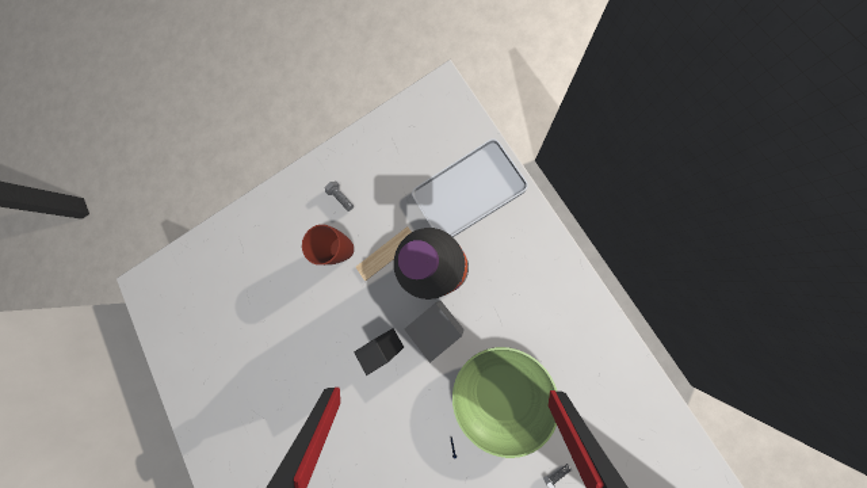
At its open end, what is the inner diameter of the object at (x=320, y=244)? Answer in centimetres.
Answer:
4
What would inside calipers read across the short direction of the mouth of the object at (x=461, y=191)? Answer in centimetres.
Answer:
8
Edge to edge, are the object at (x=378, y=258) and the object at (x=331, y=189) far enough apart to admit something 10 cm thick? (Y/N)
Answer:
N.
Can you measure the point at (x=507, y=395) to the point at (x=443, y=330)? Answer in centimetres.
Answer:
12
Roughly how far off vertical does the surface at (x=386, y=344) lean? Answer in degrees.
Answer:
1
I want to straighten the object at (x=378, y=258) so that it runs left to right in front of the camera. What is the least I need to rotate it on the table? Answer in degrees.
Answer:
37
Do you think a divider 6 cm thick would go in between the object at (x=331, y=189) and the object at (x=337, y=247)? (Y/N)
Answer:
N.
